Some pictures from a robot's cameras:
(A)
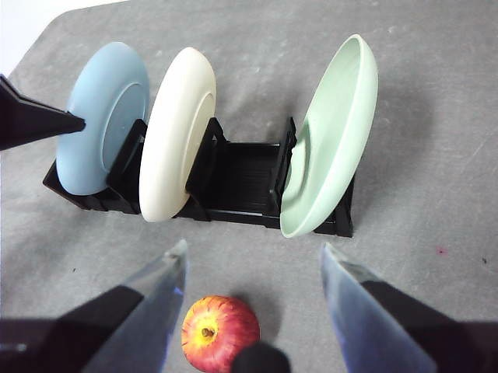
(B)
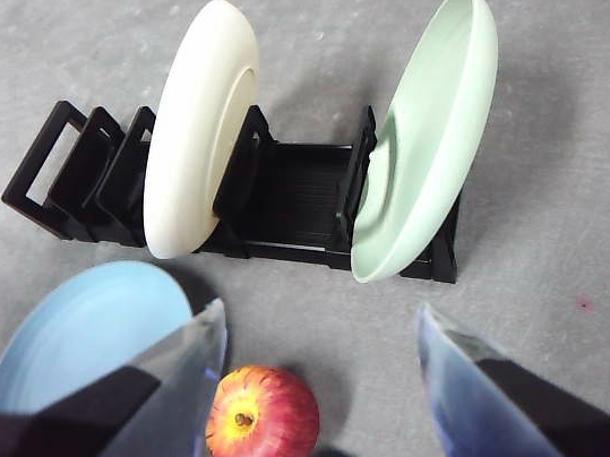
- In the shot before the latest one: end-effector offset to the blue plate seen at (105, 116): Left: 165 mm, up: 2 mm, forward: 277 mm.
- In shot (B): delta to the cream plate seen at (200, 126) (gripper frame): Left: 73 mm, up: 13 mm, forward: 195 mm.
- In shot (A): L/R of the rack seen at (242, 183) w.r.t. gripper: Left.
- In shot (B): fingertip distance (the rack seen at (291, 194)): 335 mm.
